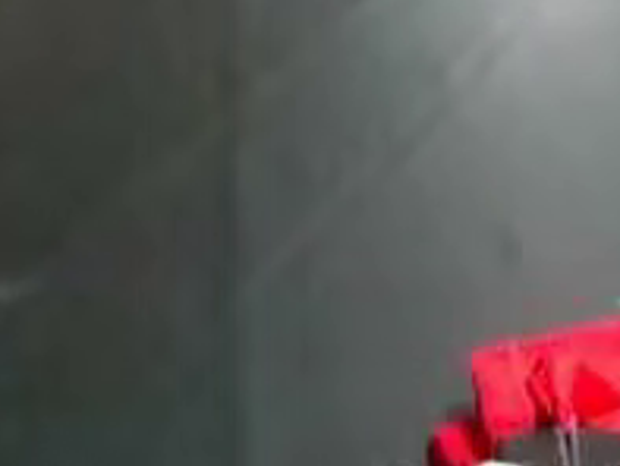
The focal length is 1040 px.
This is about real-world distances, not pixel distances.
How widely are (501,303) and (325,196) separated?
9.0cm

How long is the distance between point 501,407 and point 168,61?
0.27m

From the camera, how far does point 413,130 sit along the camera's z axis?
433 mm

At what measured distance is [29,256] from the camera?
1.309 feet

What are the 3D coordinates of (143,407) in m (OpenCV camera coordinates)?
(-0.048, 0.053, 0.335)

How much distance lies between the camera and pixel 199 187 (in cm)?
42.1

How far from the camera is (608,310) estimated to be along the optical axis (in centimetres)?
34.1

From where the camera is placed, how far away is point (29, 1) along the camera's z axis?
555 millimetres

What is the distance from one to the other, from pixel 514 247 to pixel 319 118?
11.8 cm

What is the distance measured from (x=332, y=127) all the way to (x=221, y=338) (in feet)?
0.41

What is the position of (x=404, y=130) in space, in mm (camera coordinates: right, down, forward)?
(41, -43, 434)

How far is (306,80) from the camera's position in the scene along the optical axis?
0.47m

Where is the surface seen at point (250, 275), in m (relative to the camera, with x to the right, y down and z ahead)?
(-0.019, 0.015, 0.376)

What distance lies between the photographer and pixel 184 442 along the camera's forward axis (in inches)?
12.70

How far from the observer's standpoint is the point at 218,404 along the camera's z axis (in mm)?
332

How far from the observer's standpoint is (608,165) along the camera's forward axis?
402mm
